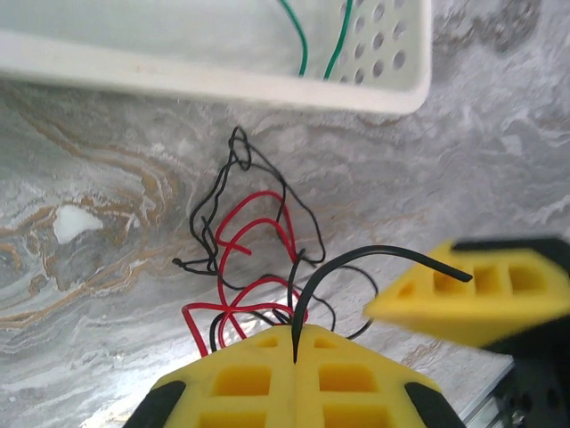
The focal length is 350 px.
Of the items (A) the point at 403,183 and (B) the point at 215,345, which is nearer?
(B) the point at 215,345

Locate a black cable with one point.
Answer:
(374, 250)

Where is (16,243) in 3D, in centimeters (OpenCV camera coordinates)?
(-13.0, 1.4, 16.5)

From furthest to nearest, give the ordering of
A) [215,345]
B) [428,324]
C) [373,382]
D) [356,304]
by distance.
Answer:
[356,304] → [215,345] → [428,324] → [373,382]

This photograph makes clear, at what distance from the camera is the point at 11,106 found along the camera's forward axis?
16.1 centimetres

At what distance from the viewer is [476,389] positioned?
0.326m

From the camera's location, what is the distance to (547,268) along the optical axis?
0.371 ft

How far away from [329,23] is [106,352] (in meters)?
0.235

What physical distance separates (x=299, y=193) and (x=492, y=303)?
0.139 meters

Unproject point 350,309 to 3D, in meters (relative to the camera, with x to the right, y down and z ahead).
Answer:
(0.045, 0.070, 0.255)

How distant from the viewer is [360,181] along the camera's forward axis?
25.2cm

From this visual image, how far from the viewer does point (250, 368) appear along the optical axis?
71 mm

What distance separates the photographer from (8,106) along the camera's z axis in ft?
0.525

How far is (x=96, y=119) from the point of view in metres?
0.176

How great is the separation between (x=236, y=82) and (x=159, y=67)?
2.6cm

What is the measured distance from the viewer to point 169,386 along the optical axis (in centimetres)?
6.2

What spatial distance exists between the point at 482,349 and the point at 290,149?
15.0 centimetres

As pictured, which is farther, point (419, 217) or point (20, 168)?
point (419, 217)
